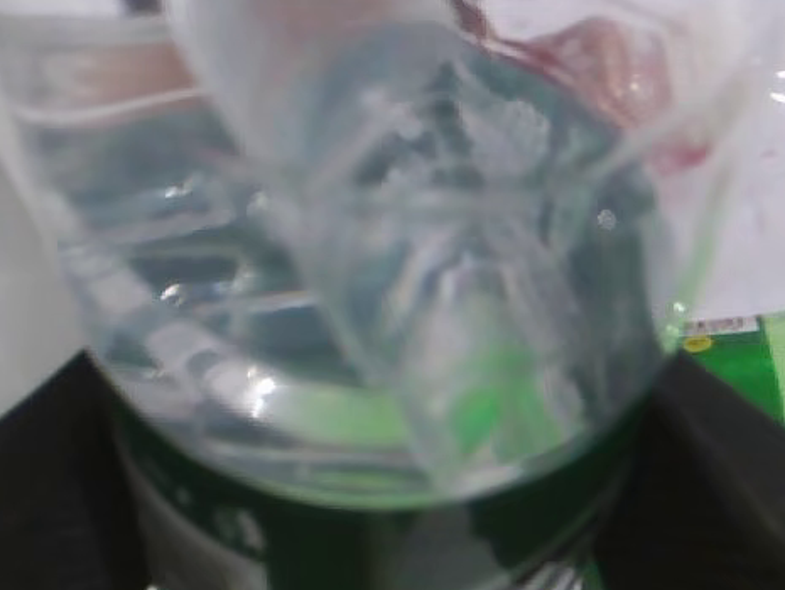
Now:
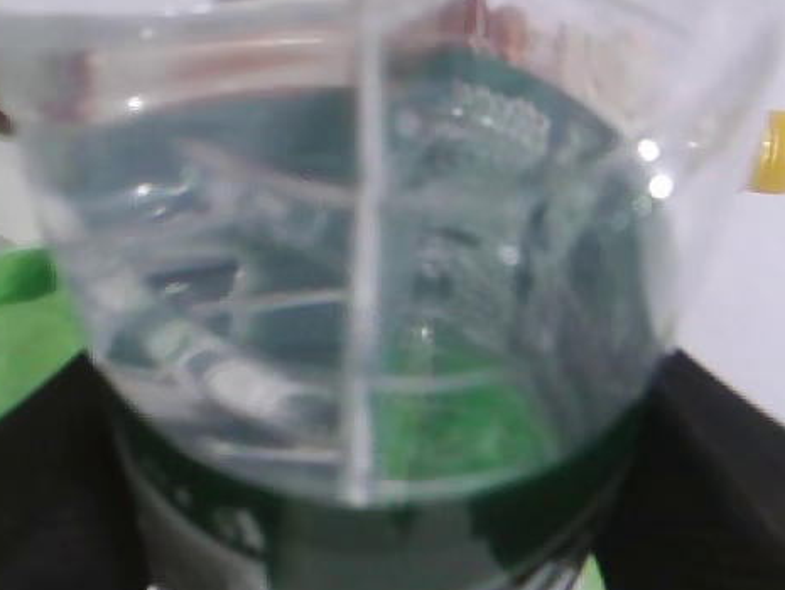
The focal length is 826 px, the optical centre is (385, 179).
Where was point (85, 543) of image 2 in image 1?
on the gripper
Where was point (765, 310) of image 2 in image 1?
out of view
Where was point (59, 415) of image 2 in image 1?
on the gripper
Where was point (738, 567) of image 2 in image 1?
on the gripper
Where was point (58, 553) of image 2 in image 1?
on the gripper
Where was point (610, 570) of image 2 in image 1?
on the gripper
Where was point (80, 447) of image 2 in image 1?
on the gripper
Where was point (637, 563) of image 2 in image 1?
on the gripper
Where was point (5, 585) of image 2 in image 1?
on the gripper
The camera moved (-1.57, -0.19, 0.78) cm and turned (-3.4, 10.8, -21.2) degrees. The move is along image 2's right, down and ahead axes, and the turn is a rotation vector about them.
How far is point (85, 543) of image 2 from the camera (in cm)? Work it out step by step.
Same point in image 1: it moves with the camera, so can't triangulate
Depth ≈ 8.1 cm
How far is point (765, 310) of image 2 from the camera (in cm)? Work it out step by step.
Same point in image 1: out of view, so can't triangulate
Depth ≈ 42.6 cm
